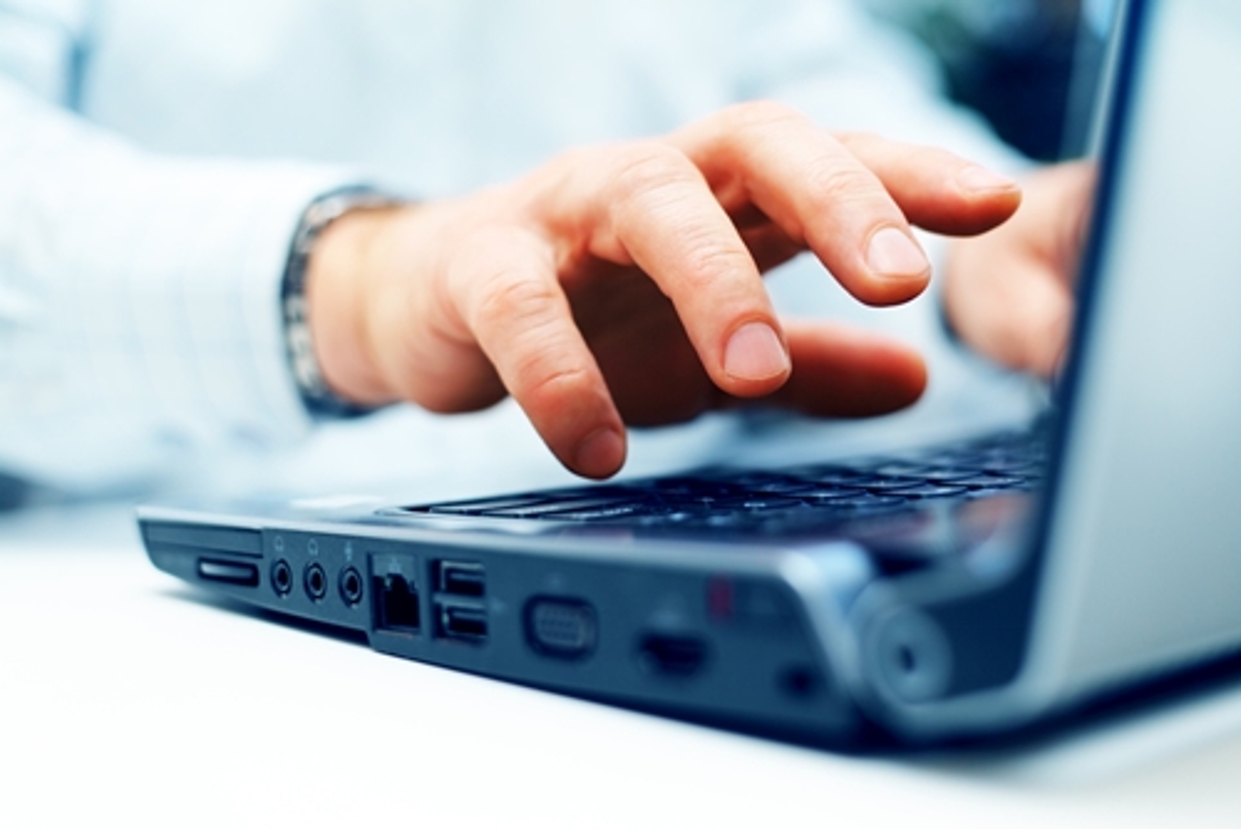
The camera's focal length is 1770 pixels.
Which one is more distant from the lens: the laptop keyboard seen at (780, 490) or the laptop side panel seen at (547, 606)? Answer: the laptop keyboard
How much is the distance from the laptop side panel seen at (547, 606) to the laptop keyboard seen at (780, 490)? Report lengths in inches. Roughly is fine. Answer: 5 inches
